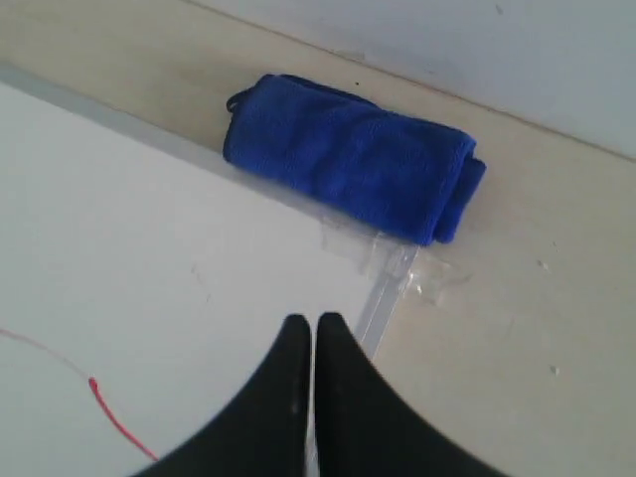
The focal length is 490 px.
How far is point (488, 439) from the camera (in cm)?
27.0
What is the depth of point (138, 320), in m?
0.31
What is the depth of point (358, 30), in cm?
31.2
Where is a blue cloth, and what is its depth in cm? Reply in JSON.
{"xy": [353, 158], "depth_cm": 28.5}
